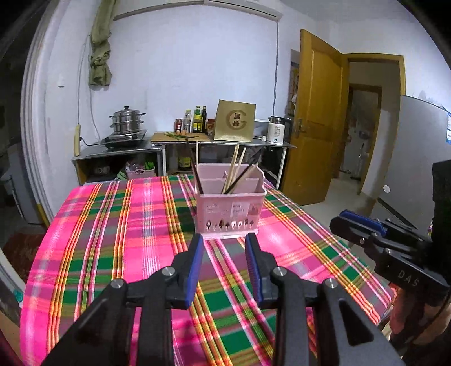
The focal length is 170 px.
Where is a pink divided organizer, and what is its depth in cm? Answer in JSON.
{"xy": [232, 215], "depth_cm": 36.2}
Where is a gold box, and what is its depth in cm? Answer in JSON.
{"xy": [235, 117], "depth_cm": 117.7}
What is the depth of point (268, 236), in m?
0.392
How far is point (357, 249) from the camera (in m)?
1.031
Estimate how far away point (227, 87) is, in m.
1.449
